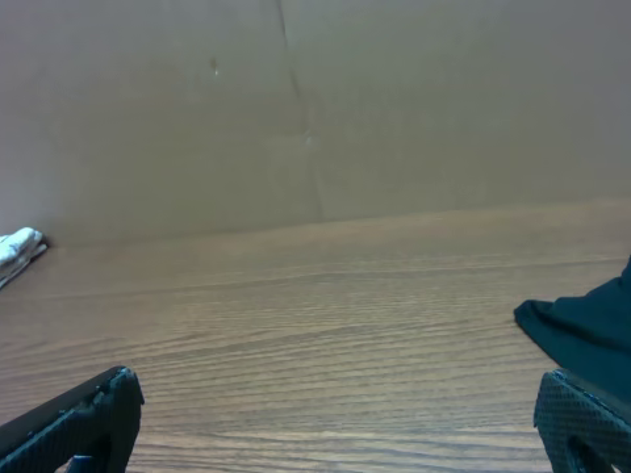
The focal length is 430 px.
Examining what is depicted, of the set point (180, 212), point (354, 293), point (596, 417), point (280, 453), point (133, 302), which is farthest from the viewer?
point (180, 212)

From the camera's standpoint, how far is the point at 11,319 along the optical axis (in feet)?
1.78

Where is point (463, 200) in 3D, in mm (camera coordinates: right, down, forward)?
(211, -51, 595)

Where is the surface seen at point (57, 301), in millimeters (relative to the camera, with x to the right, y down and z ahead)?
(-332, 84, 565)

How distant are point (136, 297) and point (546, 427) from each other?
0.53 meters

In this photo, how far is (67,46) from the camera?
57.4cm

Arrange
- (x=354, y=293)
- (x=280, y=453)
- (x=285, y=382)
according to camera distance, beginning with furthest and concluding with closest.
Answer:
(x=354, y=293)
(x=285, y=382)
(x=280, y=453)

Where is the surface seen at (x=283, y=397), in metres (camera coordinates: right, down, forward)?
(-0.025, 0.130, 0.346)

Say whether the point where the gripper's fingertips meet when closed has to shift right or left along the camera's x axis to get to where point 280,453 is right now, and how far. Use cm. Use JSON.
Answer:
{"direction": "left", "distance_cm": 2.9}

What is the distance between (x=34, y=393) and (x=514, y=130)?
0.61m

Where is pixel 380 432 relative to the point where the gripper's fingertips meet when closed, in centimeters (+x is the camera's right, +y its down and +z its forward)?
(4.1, 10.4, 20.3)

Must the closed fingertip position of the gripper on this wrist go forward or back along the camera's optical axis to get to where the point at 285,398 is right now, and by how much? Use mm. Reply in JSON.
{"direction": "forward", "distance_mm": 250}

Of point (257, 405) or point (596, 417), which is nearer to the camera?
point (596, 417)

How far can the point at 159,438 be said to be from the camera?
332 millimetres

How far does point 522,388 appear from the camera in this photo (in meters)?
0.31

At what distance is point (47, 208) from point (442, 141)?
2.046 feet

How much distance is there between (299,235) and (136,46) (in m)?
0.33

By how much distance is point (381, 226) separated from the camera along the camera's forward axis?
0.60m

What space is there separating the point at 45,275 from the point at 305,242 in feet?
1.29

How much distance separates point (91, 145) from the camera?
0.64m

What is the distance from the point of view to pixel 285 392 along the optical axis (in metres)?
0.35

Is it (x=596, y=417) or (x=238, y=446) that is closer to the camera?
(x=596, y=417)

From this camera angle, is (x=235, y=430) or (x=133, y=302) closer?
(x=235, y=430)

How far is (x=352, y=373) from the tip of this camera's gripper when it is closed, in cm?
27.3

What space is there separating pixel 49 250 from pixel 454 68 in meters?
0.70

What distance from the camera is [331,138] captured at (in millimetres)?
583

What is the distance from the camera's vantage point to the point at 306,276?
510 millimetres
